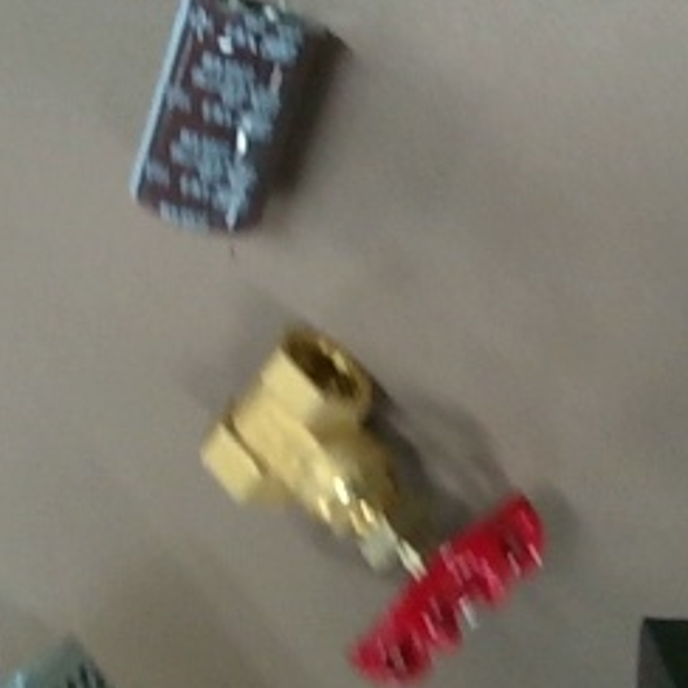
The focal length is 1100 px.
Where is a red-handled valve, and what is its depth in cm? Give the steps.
Position in the image: (472, 573)
Opposite edges: (365, 676), (536, 511)
Apparent size = √((536 − 365)² + (676 − 511)²) = 238 px
Physical size ≈ 4.8 cm
Distance = focal length × physical size / apparent size = 1100 × 4.8 / 238 = 22.2 cm
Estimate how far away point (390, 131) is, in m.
0.24
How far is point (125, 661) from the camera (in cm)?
29.1
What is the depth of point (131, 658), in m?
0.29
